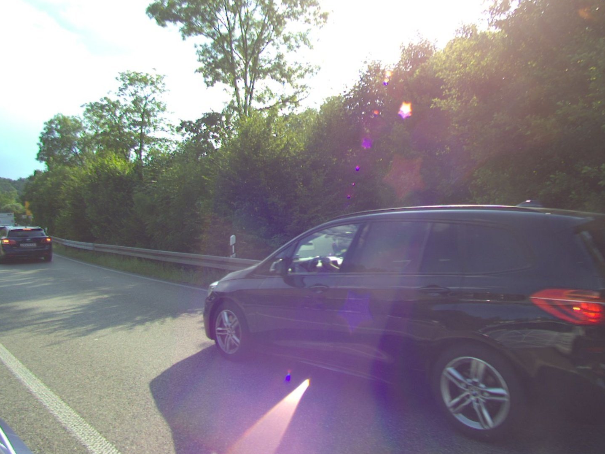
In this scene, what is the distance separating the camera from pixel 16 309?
8128 mm

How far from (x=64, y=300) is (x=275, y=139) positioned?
6529mm

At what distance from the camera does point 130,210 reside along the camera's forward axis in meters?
20.8

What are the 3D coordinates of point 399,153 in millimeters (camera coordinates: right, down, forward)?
(2930, -2146, 12480)

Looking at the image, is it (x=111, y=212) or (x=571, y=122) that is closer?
(x=571, y=122)

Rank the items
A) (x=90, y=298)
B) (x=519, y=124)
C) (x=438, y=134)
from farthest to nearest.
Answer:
1. (x=438, y=134)
2. (x=90, y=298)
3. (x=519, y=124)

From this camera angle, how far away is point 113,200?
21.2 metres

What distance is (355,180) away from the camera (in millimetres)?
13780

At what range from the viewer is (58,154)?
51333 millimetres

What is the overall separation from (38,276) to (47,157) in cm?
4431

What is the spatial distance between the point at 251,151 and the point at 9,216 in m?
72.4

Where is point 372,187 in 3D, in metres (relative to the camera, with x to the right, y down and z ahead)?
(2.33, -1.26, 13.73)

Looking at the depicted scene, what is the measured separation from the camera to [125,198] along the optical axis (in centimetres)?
2099

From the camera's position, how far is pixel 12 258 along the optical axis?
16566 millimetres

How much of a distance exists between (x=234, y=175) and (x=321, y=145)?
3.84 m

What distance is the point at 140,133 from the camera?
134ft

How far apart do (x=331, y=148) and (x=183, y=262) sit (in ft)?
20.7

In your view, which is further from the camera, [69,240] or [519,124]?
[69,240]

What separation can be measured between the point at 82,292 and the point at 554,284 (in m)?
9.90

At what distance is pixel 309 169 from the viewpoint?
41.8ft

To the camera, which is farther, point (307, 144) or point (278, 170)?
point (307, 144)

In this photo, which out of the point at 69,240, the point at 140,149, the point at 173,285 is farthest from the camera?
the point at 140,149

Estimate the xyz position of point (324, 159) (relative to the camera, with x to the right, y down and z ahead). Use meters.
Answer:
(0.81, -2.36, 15.09)
